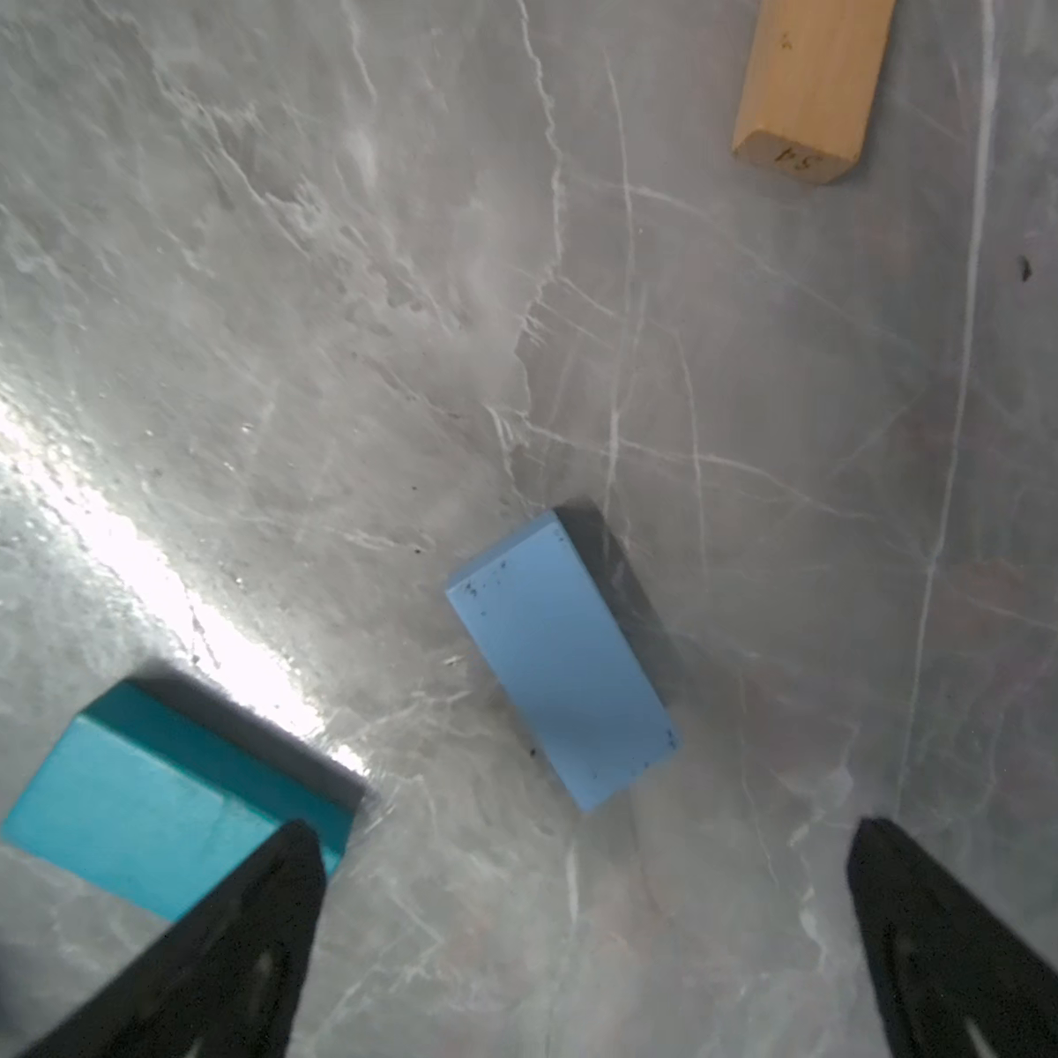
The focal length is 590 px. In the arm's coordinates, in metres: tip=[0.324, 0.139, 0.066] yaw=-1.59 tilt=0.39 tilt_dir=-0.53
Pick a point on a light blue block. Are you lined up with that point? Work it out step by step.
Light blue block: at (535, 614)
Where the gripper would land: (536, 736)
Gap right in the image ≈ -0.001 m
Gap up in the image ≈ 0.027 m
Image right, in the arm's axes = (cos(yaw), sin(yaw)) = (cos(-1.59), sin(-1.59)) = (-0.019, -1.000)
Image up, in the arm's axes = (-sin(yaw), cos(yaw)) = (1.000, -0.019)
Move = gap right × image right + gap up × image up = -0.001 × (-0.019, -1.000) + 0.027 × (1.000, -0.019) = (0.027, 0.000) m
New position = tip + move = (0.324, 0.139) + (0.027, 0.000) = (0.351, 0.139) m
Distance to move = √(0.027² + 0.000²) = 0.027 m
Lined up (within 0.02 m)? 0.027 ≥ 0.02, so no
